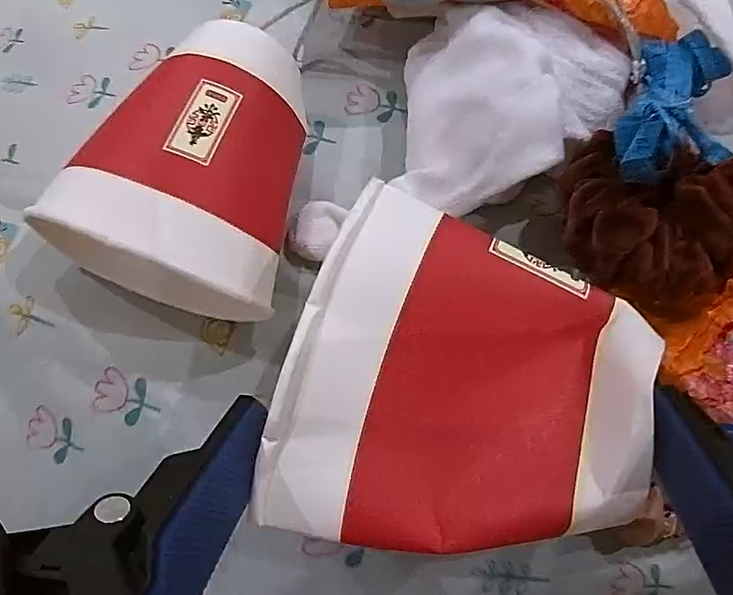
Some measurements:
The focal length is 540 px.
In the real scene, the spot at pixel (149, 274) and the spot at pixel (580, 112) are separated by 0.150 m, point to point.
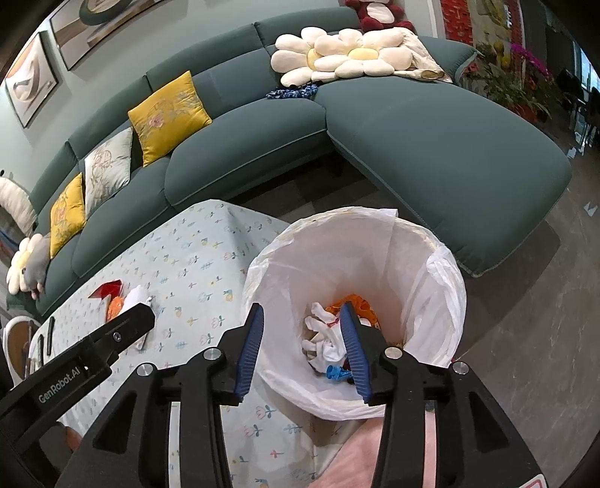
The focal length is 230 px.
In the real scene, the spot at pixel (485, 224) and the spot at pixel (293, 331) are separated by 0.414 m, point to point.
